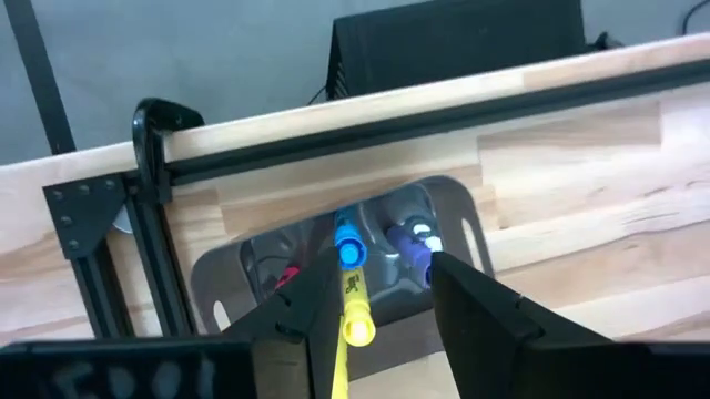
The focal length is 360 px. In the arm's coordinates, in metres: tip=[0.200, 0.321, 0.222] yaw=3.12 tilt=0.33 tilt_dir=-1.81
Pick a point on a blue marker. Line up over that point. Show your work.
Blue marker: at (351, 247)
Spot straight below the gripper: (353, 218)
Offset right in the picture ≈ -0.008 m
Offset up in the picture ≈ -0.007 m
Picture right, in the arm's axes = (cos(yaw), sin(yaw)) = (cos(3.12), sin(3.12)) = (-1.000, 0.022)
Picture up, in the arm's axes = (-sin(yaw), cos(yaw)) = (-0.022, -1.000)
Move = offset right · picture right + offset up · picture up = -0.008 · (-1.000, 0.022) + (-0.007) · (-0.022, -1.000) = (0.008, 0.007) m
Goal = tip + move = (0.200, 0.321) + (0.008, 0.007) = (0.208, 0.328) m
Length of the move = √(0.008² + 0.007²) = 0.011 m
Lined up to begin with (within 0.02 m)? 0.011 < 0.02, so yes
